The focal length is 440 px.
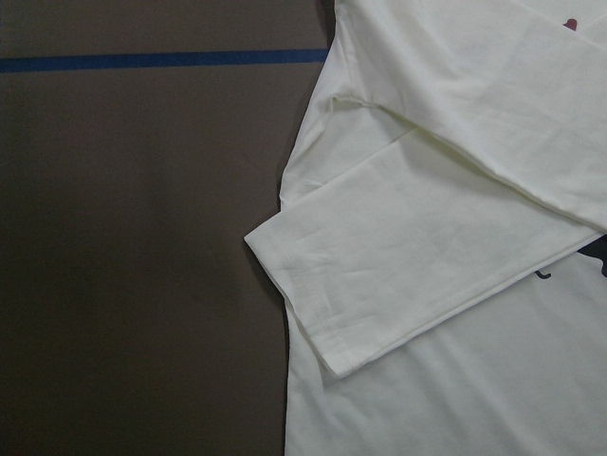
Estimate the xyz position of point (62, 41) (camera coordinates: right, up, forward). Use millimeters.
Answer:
(-167, 131, 304)

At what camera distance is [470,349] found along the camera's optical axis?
300 mm

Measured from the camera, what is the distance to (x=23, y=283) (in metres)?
0.284

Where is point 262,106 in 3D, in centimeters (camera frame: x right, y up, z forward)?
(-2.9, 8.7, 31.0)

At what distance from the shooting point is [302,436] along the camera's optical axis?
0.937ft

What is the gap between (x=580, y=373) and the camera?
0.305 m

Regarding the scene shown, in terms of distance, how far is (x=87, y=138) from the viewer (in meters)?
0.298

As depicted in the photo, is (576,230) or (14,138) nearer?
(14,138)

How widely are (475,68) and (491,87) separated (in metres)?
0.018

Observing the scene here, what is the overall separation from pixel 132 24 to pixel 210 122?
0.089 m

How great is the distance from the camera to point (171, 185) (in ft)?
0.982

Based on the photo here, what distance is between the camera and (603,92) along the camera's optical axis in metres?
0.331

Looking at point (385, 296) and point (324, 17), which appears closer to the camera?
point (385, 296)

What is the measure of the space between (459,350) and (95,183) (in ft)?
0.884

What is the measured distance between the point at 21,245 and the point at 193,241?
111mm

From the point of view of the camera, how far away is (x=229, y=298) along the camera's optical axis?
0.294 meters

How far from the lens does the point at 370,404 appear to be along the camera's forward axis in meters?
0.291

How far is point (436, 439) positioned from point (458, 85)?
247 mm

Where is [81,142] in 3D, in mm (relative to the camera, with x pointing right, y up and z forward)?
(-150, 60, 297)

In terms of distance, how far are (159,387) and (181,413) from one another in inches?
0.87
